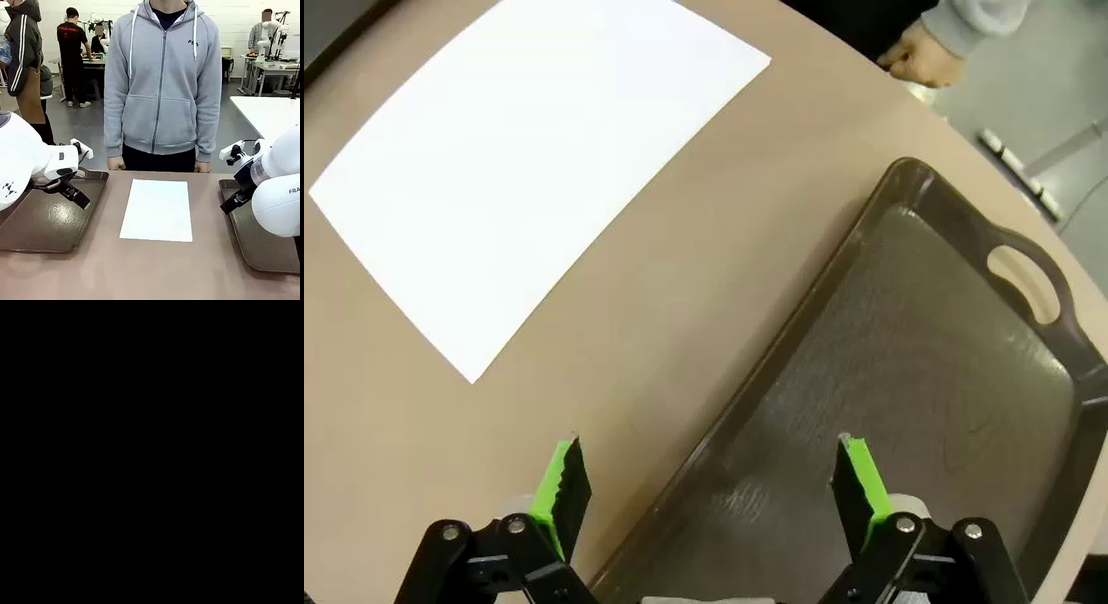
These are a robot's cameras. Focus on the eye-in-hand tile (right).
<question>What's the depth to the spot at x=464, y=75? [centimeters] Round it. Leave out the unit.</question>
<answer>26</answer>
<question>How far is the paper at x=532, y=165 from where the picture was taken? [centimeters] Round it. Leave out the unit.</question>
<answer>26</answer>
<question>Q: distance between the tray at x=933, y=379 and the paper at x=532, y=165? [centimeters] Round it. Leave out the unit.</question>
<answer>29</answer>
<question>Need depth of the spot at x=342, y=100 from the camera. [centimeters] Round it. Leave out the unit.</question>
<answer>25</answer>
<question>What's the camera's distance to the tray at x=933, y=379? [centimeters] Round it. Leave out the unit.</question>
<answer>27</answer>
<question>How far is the spot at x=566, y=292 from me, looking through this camera? [centimeters] Round it. Leave out the unit.</question>
<answer>25</answer>
